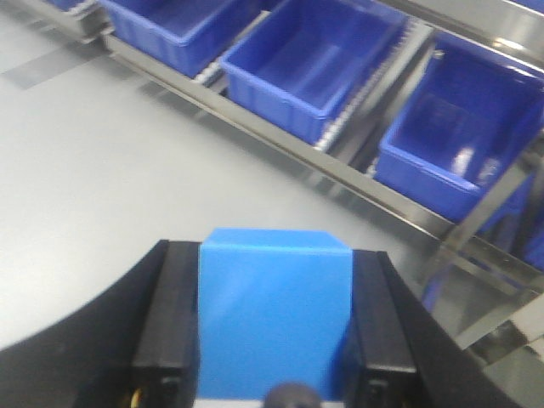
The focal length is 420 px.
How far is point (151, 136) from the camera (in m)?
1.472
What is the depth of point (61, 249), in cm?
122.7
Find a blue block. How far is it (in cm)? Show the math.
Location: (274, 288)
Edge pixels: (272, 386), (276, 230)
Span in pixels = √((276 − 272)² + (386 − 230)²) = 156 px
True span ≈ 4.0 cm
Depth = focal length × true span / span in pixels = 420 × 4.0 / 156 = 10.8 cm
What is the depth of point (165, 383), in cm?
8.2
